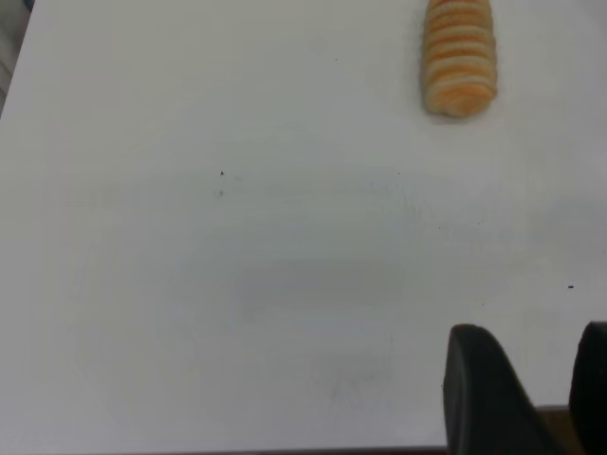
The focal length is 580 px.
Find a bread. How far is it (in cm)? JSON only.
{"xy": [460, 61], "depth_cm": 50.6}
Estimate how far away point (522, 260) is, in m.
0.463
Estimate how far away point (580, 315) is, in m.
0.441
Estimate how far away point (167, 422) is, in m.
0.421
